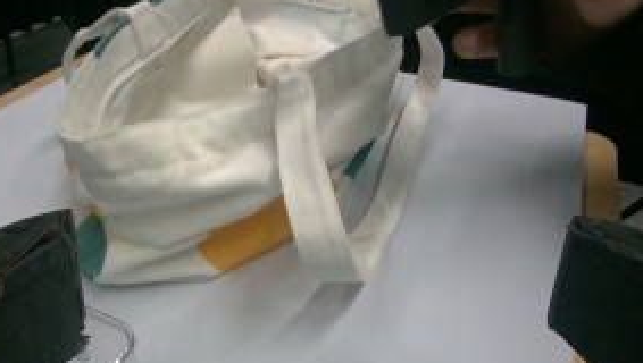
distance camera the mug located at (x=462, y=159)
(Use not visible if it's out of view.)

not visible

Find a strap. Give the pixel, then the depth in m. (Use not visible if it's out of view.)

(x=312, y=187), 0.24 m

